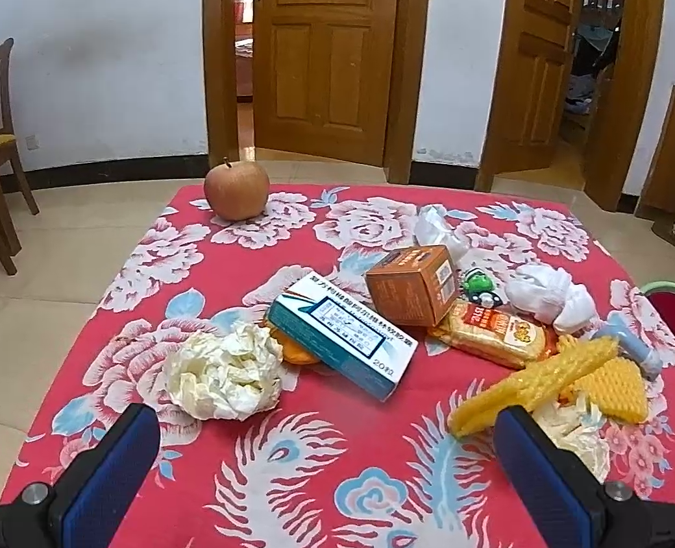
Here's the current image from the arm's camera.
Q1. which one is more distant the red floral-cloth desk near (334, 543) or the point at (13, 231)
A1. the point at (13, 231)

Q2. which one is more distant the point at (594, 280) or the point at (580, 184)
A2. the point at (580, 184)

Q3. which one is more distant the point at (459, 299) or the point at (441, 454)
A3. the point at (459, 299)

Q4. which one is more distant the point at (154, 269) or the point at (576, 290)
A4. the point at (154, 269)

